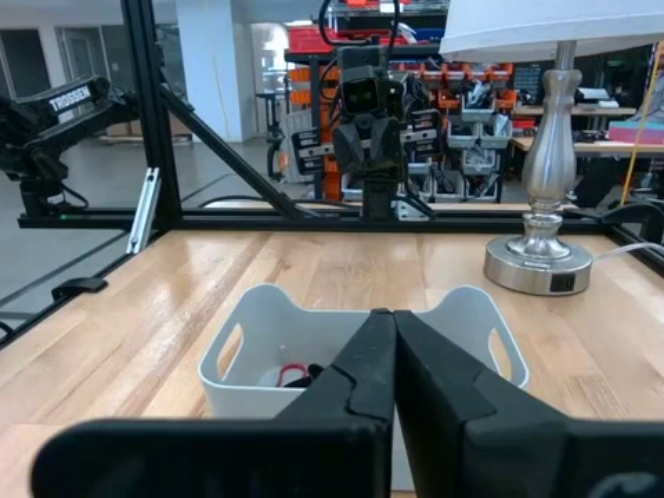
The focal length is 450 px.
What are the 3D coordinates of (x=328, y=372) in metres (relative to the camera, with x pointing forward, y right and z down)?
(0.074, -0.001, 0.020)

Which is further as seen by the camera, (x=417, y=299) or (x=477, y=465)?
(x=417, y=299)

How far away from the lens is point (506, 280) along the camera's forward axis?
0.494m

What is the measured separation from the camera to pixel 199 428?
1.39 inches

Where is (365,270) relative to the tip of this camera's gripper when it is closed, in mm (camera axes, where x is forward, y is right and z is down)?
(449, 28, 8)

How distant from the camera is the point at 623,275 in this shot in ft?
1.678

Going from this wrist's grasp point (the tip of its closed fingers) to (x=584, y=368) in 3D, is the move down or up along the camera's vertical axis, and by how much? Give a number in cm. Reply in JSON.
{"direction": "down", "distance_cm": 8.0}

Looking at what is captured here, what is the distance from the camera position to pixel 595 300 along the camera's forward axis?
461mm

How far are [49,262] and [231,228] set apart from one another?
7.236 feet

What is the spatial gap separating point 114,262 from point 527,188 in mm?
522

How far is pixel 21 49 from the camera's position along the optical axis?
12.832 feet

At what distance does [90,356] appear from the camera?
0.404 meters

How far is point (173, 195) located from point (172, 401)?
1.408 feet

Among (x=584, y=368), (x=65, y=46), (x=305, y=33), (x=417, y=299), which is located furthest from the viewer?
(x=65, y=46)

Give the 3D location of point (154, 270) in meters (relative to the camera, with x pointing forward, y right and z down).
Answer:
(0.576, -0.225, 0.027)

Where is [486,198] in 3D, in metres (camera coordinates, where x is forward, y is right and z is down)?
(1.901, 0.661, -0.216)

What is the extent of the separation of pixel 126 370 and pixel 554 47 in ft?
1.525

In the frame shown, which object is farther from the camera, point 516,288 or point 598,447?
point 516,288

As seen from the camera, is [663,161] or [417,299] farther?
[663,161]

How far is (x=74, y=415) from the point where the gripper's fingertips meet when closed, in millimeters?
319

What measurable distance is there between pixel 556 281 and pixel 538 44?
0.237m

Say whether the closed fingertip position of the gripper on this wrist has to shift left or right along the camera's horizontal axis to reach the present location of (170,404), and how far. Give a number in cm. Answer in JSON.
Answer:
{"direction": "left", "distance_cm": 13.5}

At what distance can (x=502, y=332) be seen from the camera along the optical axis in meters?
0.288

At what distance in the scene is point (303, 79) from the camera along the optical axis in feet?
7.721

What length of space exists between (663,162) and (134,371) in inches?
141.45

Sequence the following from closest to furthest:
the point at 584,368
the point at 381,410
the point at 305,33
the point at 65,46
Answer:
the point at 381,410
the point at 584,368
the point at 305,33
the point at 65,46

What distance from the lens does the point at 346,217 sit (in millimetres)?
691
